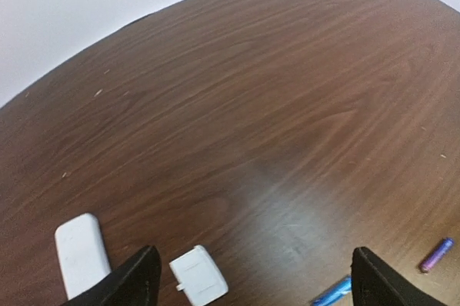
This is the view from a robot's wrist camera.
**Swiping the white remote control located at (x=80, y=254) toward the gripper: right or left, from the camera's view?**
Right

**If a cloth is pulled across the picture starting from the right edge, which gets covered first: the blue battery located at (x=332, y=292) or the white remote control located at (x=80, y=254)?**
The blue battery

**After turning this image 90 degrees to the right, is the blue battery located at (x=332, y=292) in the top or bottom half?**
Bottom

